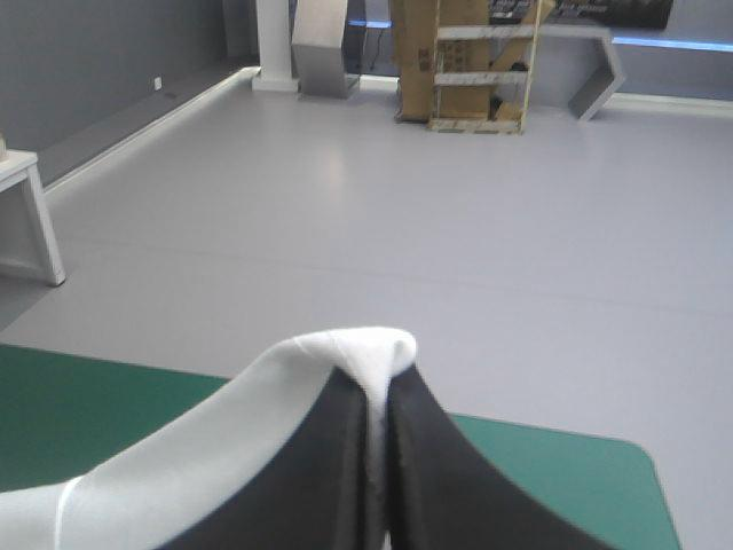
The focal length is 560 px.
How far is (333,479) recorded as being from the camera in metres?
0.07

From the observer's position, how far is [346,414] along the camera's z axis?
93mm

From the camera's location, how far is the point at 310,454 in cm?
8.2

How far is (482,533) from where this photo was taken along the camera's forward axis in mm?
61

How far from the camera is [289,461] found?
8.0cm

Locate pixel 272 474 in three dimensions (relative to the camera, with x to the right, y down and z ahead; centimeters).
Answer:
(-1.3, 3.0, 7.7)

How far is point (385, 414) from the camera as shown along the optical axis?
10.4cm

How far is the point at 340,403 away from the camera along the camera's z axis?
0.10m

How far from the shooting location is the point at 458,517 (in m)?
0.07

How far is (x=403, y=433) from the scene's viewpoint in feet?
0.29
